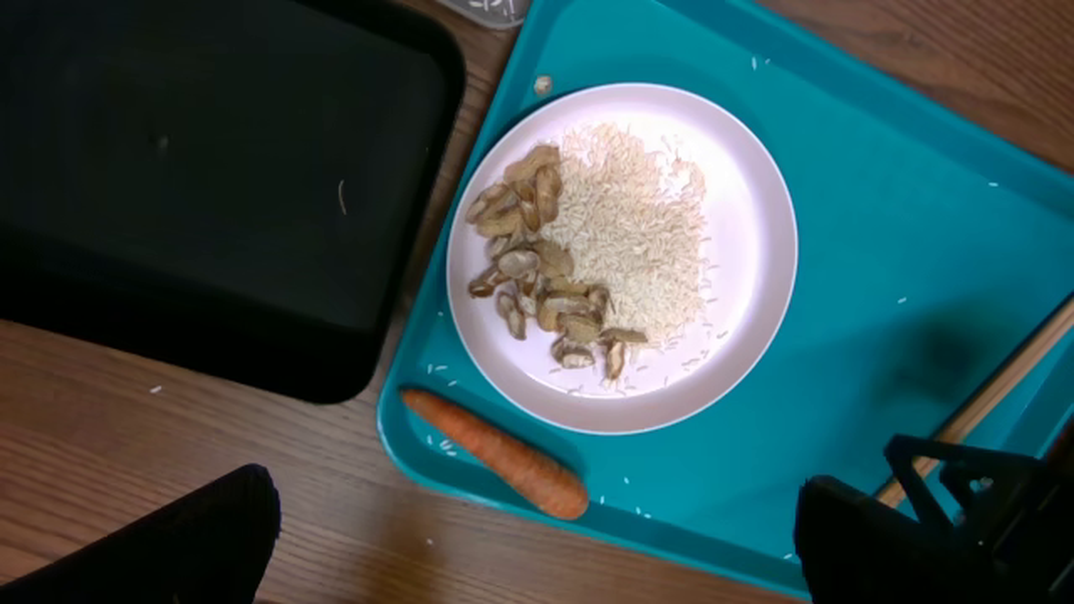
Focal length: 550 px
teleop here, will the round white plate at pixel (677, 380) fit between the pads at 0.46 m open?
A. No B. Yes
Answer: B
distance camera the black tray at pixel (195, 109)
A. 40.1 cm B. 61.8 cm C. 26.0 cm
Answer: C
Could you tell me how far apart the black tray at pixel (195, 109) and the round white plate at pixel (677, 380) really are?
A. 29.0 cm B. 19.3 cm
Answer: A
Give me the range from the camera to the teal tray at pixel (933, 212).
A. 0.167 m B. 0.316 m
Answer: B
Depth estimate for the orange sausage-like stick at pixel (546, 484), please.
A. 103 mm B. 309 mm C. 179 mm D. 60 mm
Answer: B
